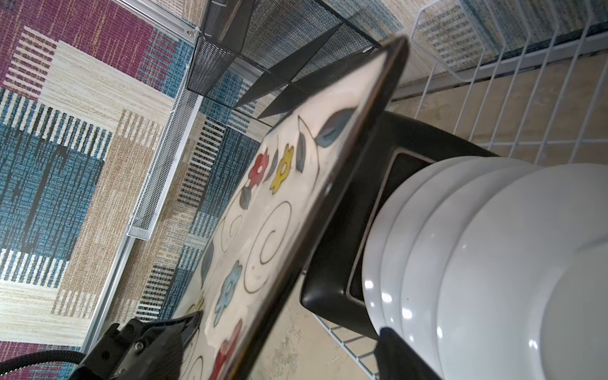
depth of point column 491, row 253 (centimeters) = 16.3
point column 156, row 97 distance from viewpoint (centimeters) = 64.4
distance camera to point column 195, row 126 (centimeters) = 69.8
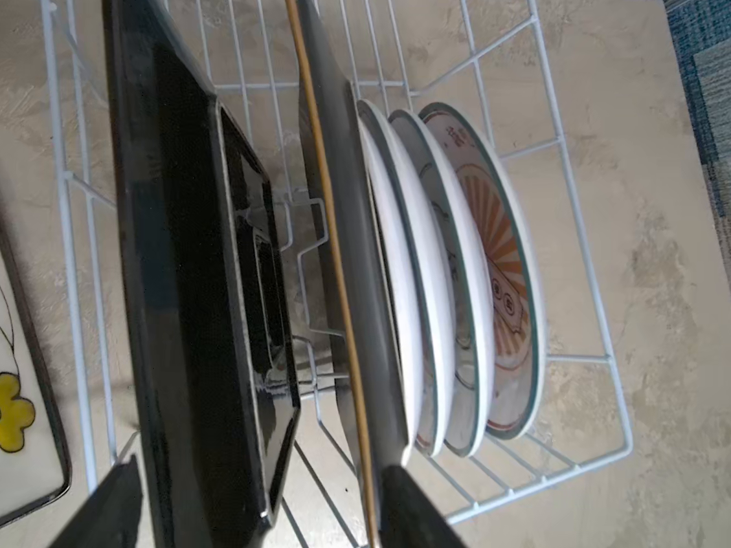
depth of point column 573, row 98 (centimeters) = 53.1
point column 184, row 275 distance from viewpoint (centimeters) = 11.9
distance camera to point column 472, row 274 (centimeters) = 20.1
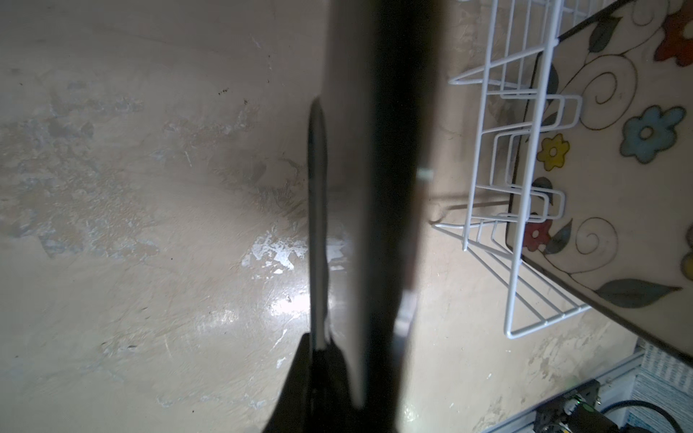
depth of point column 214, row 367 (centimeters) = 23.8
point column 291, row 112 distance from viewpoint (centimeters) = 21.6
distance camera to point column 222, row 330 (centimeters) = 23.3
